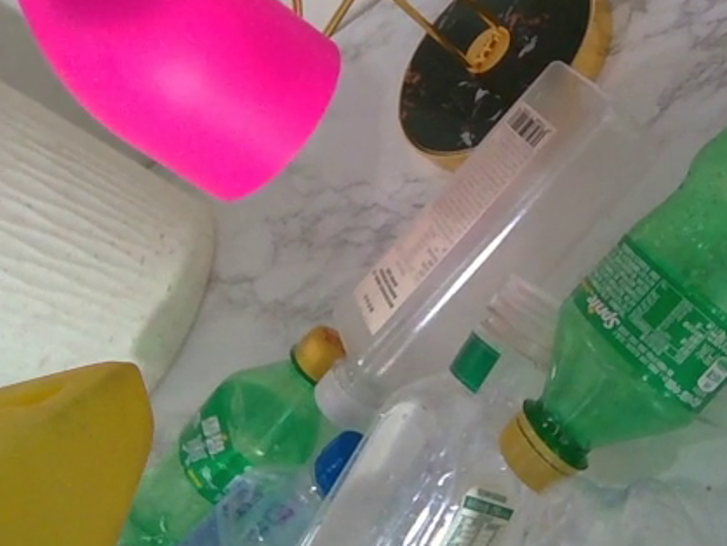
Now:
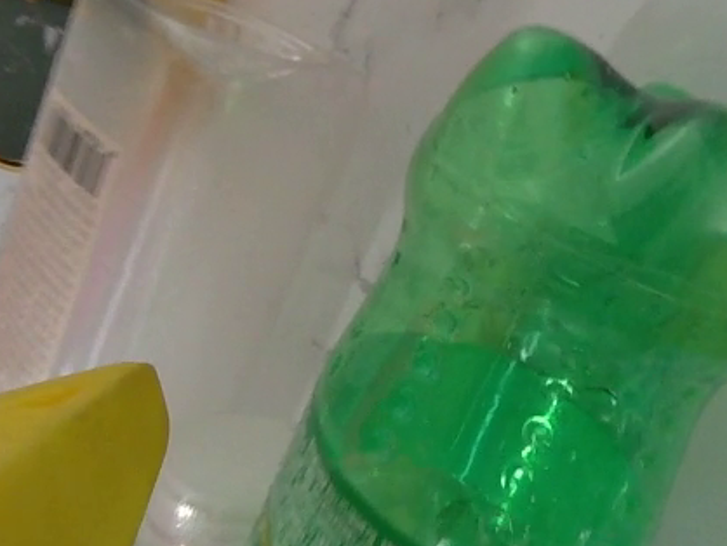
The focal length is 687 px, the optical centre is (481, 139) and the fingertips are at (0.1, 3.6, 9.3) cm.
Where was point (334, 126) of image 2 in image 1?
[635, 165]
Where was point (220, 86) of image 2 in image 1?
[604, 117]
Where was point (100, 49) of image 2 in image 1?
[551, 90]
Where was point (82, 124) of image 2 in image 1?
[536, 116]
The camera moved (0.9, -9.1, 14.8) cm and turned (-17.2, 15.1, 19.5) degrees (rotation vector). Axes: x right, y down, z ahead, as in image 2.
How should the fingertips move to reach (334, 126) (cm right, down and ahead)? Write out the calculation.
In image 1: (635, 165)
Lens distortion: small
Corrected for the turn = (635, 165) rotated by (17.2, -15.1, -19.5) degrees = (420, -65)
Shift in y = -65 − 126 = -191 px
Pixels from centre = -65 − 139 = -204 px
Depth = (focal length × move down − pixels from centre × move ahead) ÷ shift = (687 × (-9.1) − (-204) × 14.8) ÷ (-191) = (-6251.7 − (-3019.2)) ÷ (-191) = -3232.5 ÷ (-191) = 16.9 cm
Right of the camera = (x − centre x) × depth ÷ focal length = (334 − 481) × 16.9 ÷ 687 = -3.6 cm
Down from the camera = (y − centre y) × depth ÷ focal length = (126 − 139) × 16.9 ÷ 687 = -0.3 cm
From the fingertips = (right, down, depth) − fingertips = (-3.6, -0.3, 16.9) − (0.1, 3.6, 9.3) = (-3.7, -3.9, 7.6) cm
If I closed now, would that point be between the fingertips? no
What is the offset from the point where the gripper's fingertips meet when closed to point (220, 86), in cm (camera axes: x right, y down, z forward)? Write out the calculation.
In image 1: (604, 117)
Lens distortion: small
Corrected for the turn = (604, 117) rotated by (17.2, -15.1, -19.5) degrees = (374, -105)
Shift in y = -105 − 86 = -191 px
Pixels from centre = -105 − 139 = -244 px
Depth = (focal length × move down − pixels from centre × move ahead) ÷ shift = (687 × (-9.1) − (-244) × 14.8) ÷ (-191) = (-6251.7 − (-3611.2)) ÷ (-191) = -2640.5 ÷ (-191) = 13.8 cm
Right of the camera = (x − centre x) × depth ÷ focal length = (220 − 481) × 13.8 ÷ 687 = -5.2 cm
Down from the camera = (y − centre y) × depth ÷ focal length = (86 − 139) × 13.8 ÷ 687 = -1.1 cm
From the fingertips = (right, down, depth) − fingertips = (-5.2, -1.1, 13.8) − (0.1, 3.6, 9.3) = (-5.3, -4.7, 4.5) cm
If I closed now, would that point be between the fingertips? no
